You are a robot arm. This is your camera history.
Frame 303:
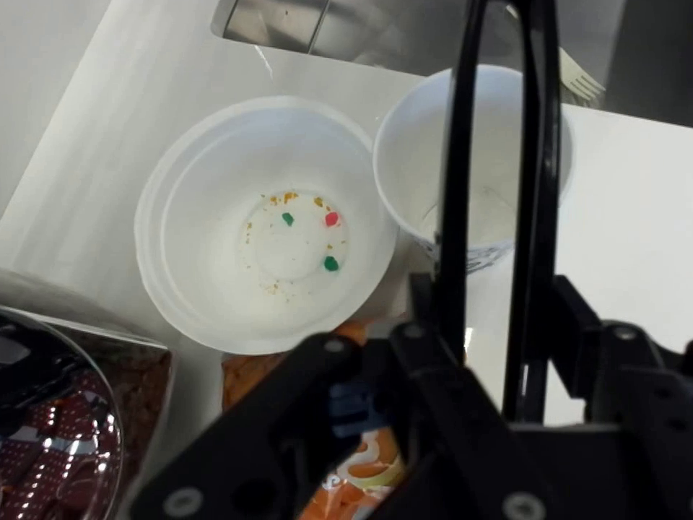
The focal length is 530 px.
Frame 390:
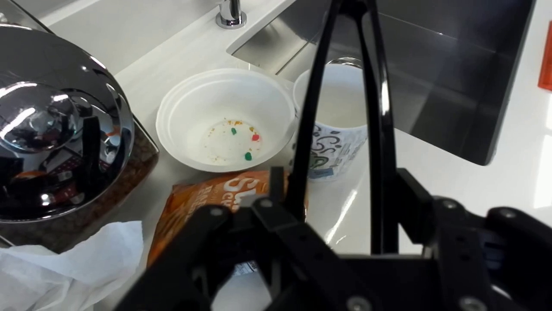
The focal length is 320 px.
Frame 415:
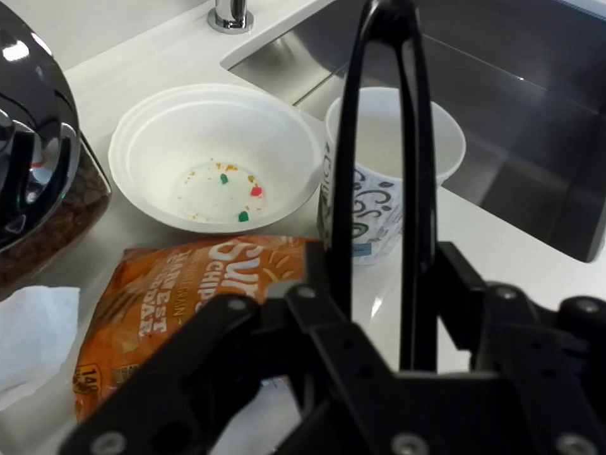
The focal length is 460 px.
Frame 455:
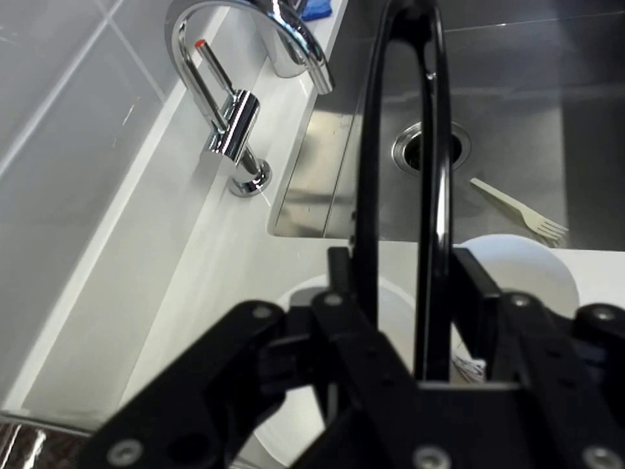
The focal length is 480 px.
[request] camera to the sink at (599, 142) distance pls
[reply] Close to 0.664 m.
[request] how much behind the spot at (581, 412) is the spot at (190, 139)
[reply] 0.455 m farther.
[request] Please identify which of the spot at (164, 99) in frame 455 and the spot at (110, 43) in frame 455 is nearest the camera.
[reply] The spot at (110, 43) in frame 455 is nearer.
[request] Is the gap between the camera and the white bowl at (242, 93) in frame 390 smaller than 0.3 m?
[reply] no
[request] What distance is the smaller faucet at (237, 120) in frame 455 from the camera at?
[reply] It's roughly 0.502 m from the lens.
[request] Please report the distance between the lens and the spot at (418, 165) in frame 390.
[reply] I'd estimate 0.392 m.
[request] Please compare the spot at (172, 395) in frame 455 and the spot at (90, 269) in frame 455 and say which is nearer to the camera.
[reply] Closer: the spot at (172, 395) in frame 455
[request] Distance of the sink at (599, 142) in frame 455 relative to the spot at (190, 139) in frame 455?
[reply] Roughly 0.550 m.
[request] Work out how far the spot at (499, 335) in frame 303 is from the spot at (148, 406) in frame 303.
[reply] approx 0.199 m
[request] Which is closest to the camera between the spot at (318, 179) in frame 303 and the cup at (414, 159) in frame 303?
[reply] Going with the cup at (414, 159) in frame 303.
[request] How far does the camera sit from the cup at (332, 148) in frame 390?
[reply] It's about 0.301 m away.
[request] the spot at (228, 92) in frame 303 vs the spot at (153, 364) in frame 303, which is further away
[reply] The farther one is the spot at (228, 92) in frame 303.
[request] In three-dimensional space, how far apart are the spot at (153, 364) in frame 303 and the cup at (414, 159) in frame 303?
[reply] It's about 0.171 m.
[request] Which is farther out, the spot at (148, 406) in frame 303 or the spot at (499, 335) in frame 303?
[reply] It's the spot at (499, 335) in frame 303.
